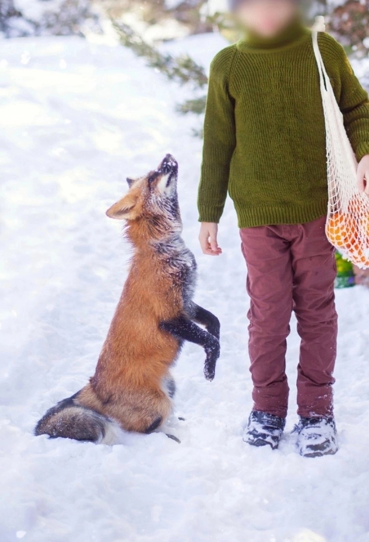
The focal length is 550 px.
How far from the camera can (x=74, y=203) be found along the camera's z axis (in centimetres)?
378

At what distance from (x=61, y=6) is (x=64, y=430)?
10.2 meters

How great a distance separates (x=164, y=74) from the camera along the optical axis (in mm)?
4559

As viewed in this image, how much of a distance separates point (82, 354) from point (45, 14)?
9688 millimetres

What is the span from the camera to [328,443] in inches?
84.5

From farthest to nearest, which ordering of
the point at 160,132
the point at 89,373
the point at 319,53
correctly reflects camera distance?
the point at 160,132 > the point at 89,373 > the point at 319,53

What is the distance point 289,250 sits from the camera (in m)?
2.18

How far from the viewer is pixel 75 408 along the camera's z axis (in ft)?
7.11

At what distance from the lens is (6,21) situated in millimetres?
10172

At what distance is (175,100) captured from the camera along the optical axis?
5719 mm

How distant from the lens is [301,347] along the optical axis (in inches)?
90.0

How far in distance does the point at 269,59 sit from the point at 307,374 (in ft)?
4.08

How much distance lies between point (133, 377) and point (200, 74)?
289cm

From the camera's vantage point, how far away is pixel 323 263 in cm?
214

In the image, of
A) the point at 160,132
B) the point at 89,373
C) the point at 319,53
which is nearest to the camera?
the point at 319,53

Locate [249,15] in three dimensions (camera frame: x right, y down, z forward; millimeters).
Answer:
(230, -899, 1938)

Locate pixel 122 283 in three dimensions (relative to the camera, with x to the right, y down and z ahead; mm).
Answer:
(-354, 73, 3137)

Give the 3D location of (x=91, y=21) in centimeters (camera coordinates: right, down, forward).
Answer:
(-179, -481, 1066)

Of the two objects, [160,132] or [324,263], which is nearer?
[324,263]

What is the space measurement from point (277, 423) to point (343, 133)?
118 centimetres

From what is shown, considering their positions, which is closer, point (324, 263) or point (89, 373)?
point (324, 263)

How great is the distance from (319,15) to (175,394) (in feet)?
5.28
